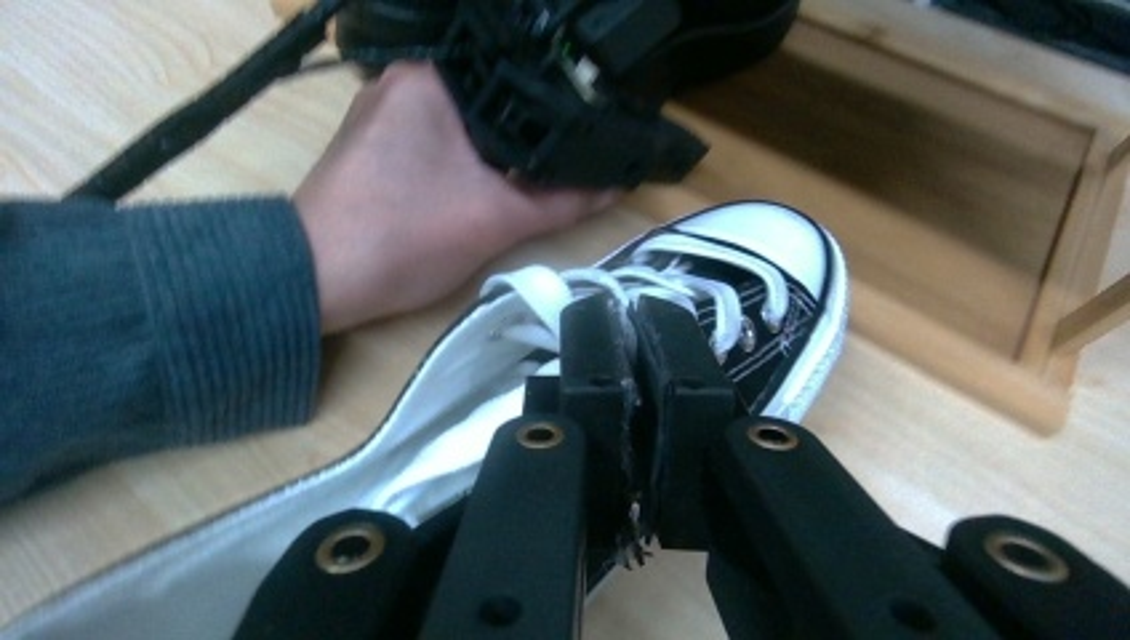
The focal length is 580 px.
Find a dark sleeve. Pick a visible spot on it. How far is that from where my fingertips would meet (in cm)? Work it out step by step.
Where the fingertips would meet: at (609, 353), depth ≈ 11.2 cm
Dark sleeve: at (158, 294), depth ≈ 16.1 cm
Forward = object depth - fingertip depth = 16.1 - 11.2 = 4.9 cm
Right of the fingertips ≈ -12.2 cm
Down from the fingertips ≈ -1.3 cm
Total distance = √(forward² + right² + down²) = √(4.9² + (-12.2)² + (-1.3)²) = 13.2 cm
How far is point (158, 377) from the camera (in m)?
0.163
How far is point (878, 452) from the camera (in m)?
0.223
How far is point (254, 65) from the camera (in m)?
0.177
